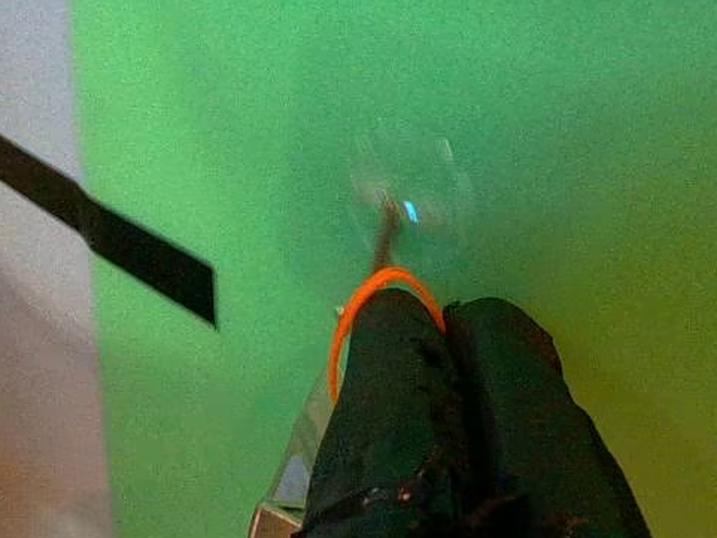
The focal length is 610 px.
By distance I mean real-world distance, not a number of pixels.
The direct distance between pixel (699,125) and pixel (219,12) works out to 8.2 cm.
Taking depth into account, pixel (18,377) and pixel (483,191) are 20.4 cm apart.
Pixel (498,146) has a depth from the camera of 8.9 cm.
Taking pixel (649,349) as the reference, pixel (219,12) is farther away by 2.5 cm.
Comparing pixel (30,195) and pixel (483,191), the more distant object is pixel (30,195).
